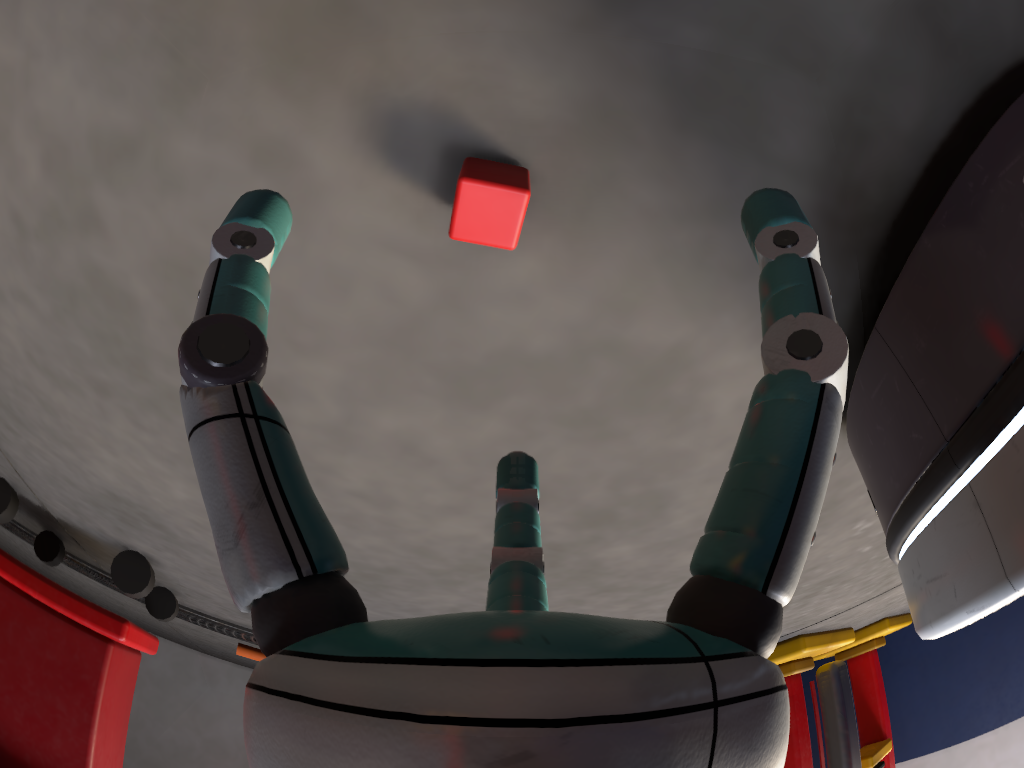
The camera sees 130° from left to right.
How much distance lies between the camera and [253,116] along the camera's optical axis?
0.187m

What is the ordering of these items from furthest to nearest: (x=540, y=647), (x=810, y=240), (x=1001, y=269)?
(x=1001, y=269), (x=810, y=240), (x=540, y=647)

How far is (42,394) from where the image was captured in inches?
14.41

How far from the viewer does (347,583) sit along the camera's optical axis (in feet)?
0.172

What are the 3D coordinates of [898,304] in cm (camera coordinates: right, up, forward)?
(25.2, 5.2, 21.4)

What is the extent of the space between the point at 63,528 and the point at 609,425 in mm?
1566

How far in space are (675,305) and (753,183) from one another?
0.098 meters

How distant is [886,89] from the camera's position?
0.510ft

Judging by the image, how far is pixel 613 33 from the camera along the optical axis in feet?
0.537

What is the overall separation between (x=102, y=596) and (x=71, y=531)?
7.754 feet

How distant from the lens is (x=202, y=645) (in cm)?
299.1

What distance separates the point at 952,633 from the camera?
2.539 m

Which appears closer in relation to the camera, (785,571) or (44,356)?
(785,571)

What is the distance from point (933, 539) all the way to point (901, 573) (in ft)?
0.311

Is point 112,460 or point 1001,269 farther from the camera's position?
point 112,460

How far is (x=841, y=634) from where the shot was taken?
171.3cm

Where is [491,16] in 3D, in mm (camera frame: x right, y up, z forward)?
(-9, 170, 160)

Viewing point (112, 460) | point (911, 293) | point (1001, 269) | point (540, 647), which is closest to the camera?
point (540, 647)

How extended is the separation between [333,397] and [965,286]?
1.494 feet

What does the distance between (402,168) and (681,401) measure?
0.275 m

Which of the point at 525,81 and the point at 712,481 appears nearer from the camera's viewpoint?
the point at 525,81

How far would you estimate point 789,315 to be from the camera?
64 millimetres

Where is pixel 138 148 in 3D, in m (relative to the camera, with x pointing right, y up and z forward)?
(-0.236, 0.149, 0.186)
